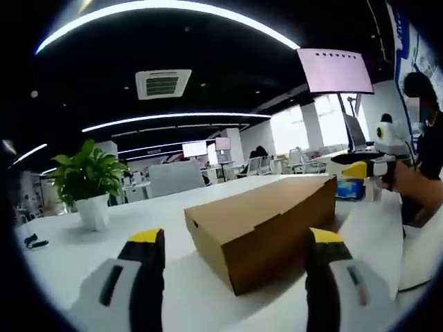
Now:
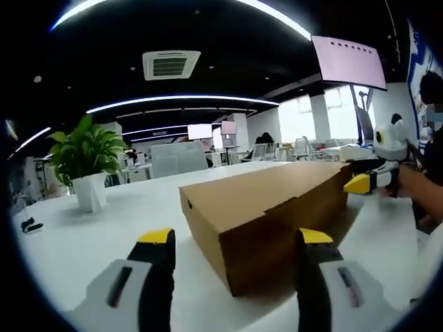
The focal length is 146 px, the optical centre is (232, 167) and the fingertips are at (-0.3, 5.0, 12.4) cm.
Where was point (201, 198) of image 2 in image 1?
[204, 216]
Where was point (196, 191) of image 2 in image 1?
[199, 211]
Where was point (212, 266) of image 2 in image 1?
[216, 272]
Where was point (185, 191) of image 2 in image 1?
[189, 212]
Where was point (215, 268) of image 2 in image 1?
[218, 274]
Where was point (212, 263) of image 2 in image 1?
[216, 270]
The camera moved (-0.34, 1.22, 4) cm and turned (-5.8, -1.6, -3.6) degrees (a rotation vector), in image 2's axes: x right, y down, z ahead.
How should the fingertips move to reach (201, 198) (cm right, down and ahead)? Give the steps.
Match in image 1: (204, 216)
Lens distortion: small
Corrected for the turn = (204, 216) rotated by (5.8, 1.6, 3.6) degrees = (206, 198)
Shift in x = 206 - 201 = 5 px, too small to triangulate
Estimated depth ≈ 15.8 cm
Right of the camera ≈ -3.5 cm
Down from the camera ≈ 3.4 cm
Offset = (right, down, depth) - fingertips = (-3.5, 3.4, 15.8) - (-0.3, 5.0, 12.4) = (-3.2, -1.6, 3.4) cm
Between the fingers? no
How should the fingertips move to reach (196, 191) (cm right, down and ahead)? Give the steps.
Match in image 1: (199, 211)
Lens distortion: small
Corrected for the turn = (199, 211) rotated by (5.8, 1.6, 3.6) degrees = (202, 193)
Shift in x = 202 - 196 = 6 px, too small to triangulate
Estimated depth ≈ 18.6 cm
Right of the camera ≈ -4.7 cm
Down from the camera ≈ 3.2 cm
Offset = (right, down, depth) - fingertips = (-4.7, 3.2, 18.6) - (-0.3, 5.0, 12.4) = (-4.4, -1.8, 6.2) cm
Between the fingers? no
